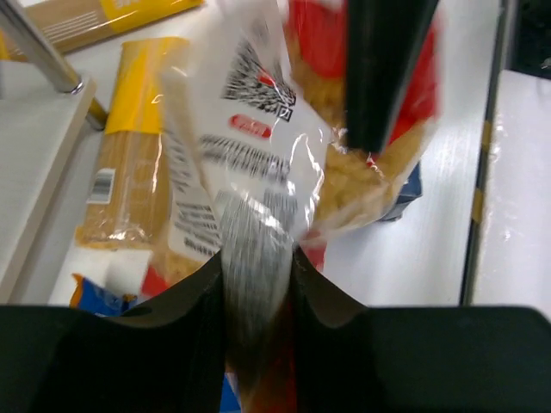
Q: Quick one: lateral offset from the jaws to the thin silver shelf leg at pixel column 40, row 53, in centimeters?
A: left 20.4
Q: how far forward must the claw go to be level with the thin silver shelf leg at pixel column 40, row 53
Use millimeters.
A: 212
